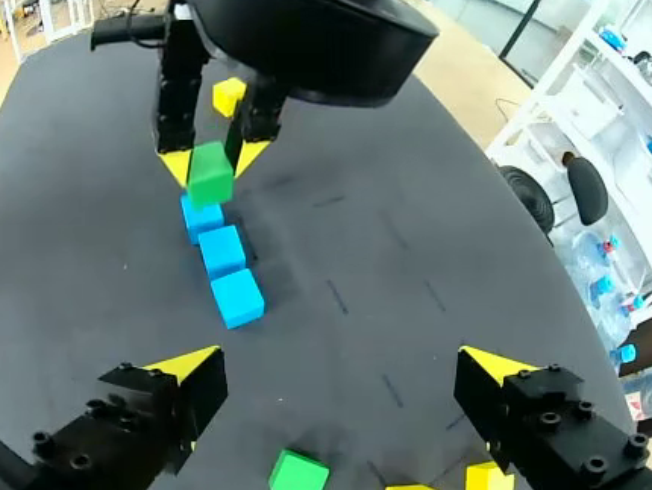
Please determine whether pixel (x=473, y=436) is closer to the camera than pixel (x=505, y=8). -> Yes
Now determine: pixel (x=555, y=389) or pixel (x=461, y=76), which is farther from the camera? -> Pixel (x=461, y=76)
is pixel (x=435, y=235) more distant from the lens than pixel (x=285, y=55) -> Yes
How far would I have to move to get from pixel (x=435, y=235) to pixel (x=461, y=76) in a straight line? Roughly is fine. -> 238 centimetres
Between pixel (x=555, y=389) and pixel (x=364, y=47), how far is it? Roughly is fine. -> 9 centimetres
Give me the range from the camera to pixel (x=364, y=47). Roughly is fine. -> 6 centimetres
